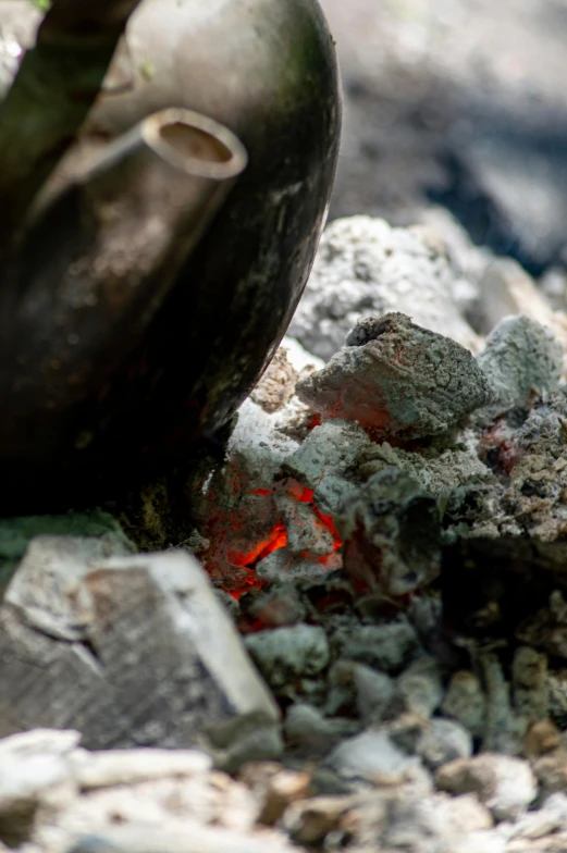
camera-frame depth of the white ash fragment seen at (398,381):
43.0 cm.
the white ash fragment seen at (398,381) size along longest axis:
6.0 cm.
